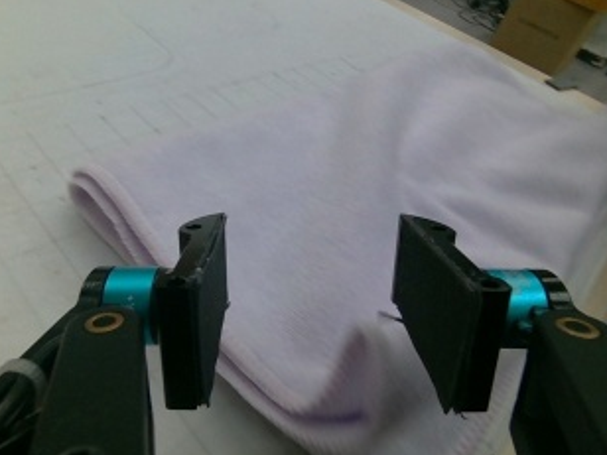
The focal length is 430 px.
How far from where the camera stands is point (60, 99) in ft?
0.762

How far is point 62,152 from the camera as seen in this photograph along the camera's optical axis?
204 mm

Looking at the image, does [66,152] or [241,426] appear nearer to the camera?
[241,426]

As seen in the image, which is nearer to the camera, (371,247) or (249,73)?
(371,247)

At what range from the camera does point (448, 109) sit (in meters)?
0.313

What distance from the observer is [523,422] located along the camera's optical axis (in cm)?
7.6

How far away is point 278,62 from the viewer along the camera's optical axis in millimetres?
336

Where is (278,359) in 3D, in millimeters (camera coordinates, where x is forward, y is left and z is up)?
(154, 9, -48)

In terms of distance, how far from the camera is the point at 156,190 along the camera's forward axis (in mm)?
181

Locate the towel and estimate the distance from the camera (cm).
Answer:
[365,170], 25.2 cm

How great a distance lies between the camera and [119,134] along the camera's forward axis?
8.85 inches

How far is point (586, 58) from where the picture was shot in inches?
116.52

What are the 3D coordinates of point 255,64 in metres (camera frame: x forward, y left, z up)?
(0.322, 0.037, 0.124)

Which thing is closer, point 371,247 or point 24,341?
point 24,341

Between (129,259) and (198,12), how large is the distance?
28.0cm

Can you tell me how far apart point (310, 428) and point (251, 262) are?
0.078 m

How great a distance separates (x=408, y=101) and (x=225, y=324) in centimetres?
20.5

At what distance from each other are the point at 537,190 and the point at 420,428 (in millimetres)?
199
